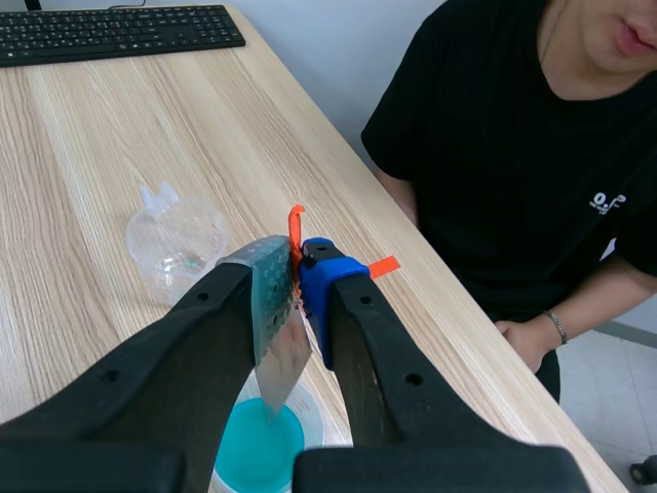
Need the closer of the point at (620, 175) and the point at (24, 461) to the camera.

The point at (24, 461) is closest.

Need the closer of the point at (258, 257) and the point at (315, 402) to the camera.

The point at (258, 257) is closest.

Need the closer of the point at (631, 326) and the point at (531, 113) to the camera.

The point at (531, 113) is closest.

